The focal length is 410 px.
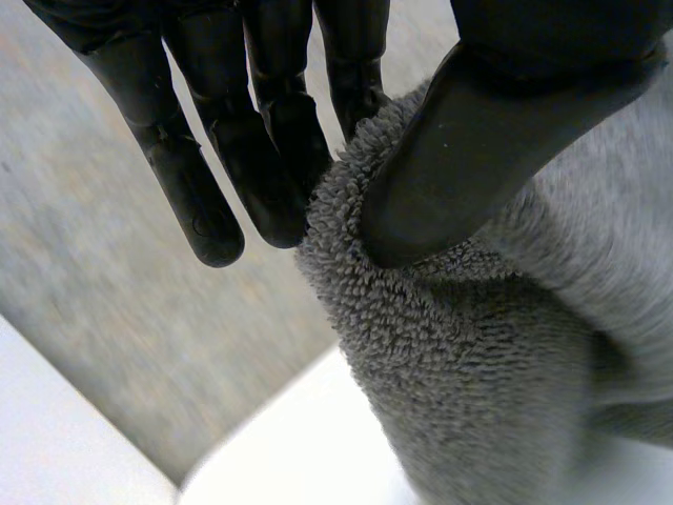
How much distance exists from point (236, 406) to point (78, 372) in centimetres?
21.8

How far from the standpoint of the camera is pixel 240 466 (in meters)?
0.528

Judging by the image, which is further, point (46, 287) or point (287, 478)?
point (46, 287)

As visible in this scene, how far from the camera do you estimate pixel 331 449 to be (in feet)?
1.454

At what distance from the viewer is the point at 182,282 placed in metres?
0.579

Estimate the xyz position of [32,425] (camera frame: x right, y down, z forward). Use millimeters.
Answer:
(-320, 178, 429)

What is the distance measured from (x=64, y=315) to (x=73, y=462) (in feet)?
0.631

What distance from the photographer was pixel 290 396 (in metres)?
0.599

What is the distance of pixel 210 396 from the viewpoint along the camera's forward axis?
1.973 ft

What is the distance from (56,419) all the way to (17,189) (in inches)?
11.33

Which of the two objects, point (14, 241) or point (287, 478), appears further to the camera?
point (14, 241)

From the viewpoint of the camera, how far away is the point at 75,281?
54.3 cm

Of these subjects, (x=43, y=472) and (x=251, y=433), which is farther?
(x=251, y=433)

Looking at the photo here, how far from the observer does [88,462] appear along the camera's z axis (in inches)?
18.21

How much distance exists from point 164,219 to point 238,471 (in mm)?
347

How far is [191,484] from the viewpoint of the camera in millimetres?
566

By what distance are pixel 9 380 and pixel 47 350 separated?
0.314 ft

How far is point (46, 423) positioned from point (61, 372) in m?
0.111

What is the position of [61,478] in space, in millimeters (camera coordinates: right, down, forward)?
(-277, 223, 411)

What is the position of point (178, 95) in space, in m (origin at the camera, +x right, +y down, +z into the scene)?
(-0.217, -0.219, 0.559)

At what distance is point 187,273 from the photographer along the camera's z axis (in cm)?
58.0
